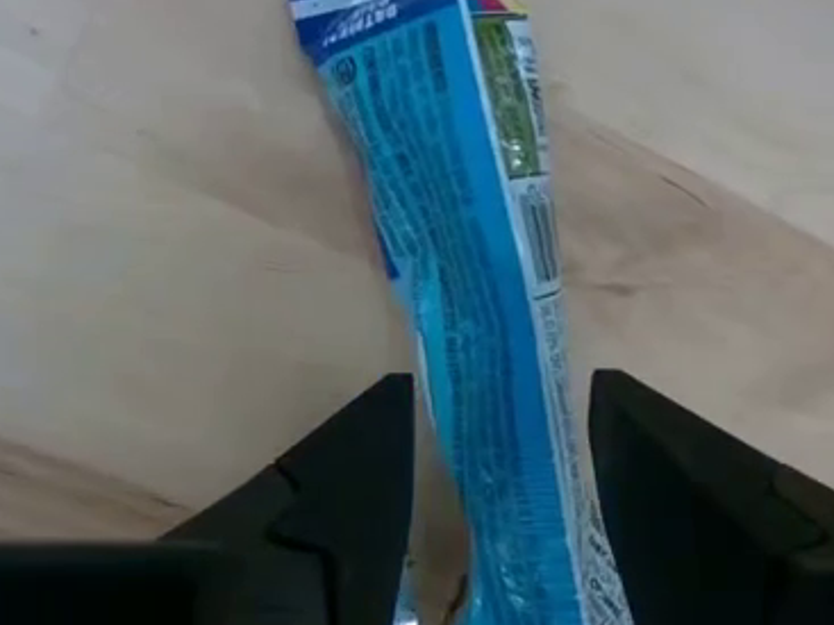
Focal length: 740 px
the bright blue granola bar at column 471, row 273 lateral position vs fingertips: 0.5 centimeters to the left
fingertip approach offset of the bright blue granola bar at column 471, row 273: 2.1 centimeters
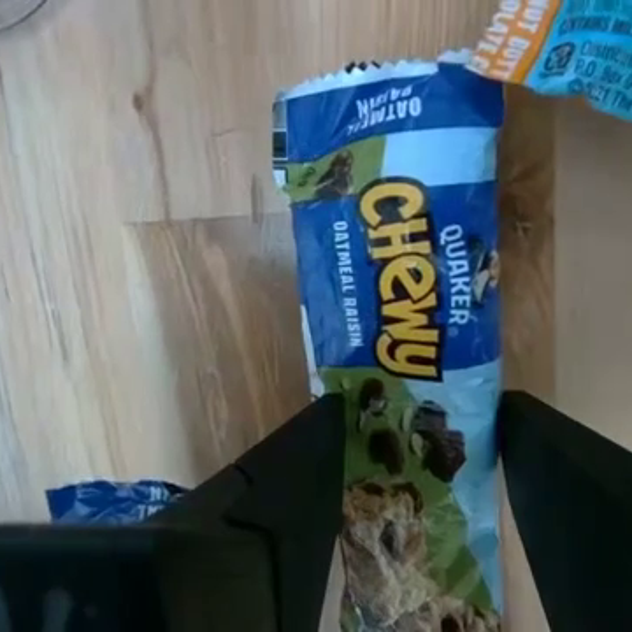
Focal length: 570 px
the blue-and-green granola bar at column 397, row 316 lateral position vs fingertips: 0.6 centimeters to the left
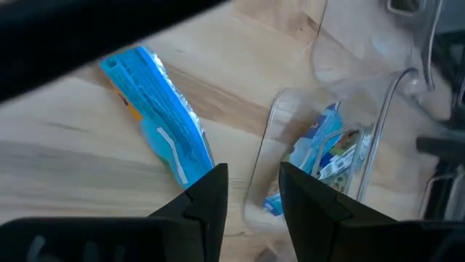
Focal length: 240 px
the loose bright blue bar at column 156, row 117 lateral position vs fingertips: 5.7 centimeters to the left
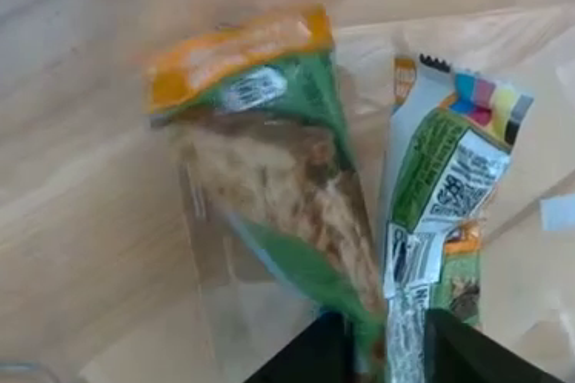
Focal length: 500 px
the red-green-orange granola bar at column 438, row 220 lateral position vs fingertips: 1.0 centimeters to the right
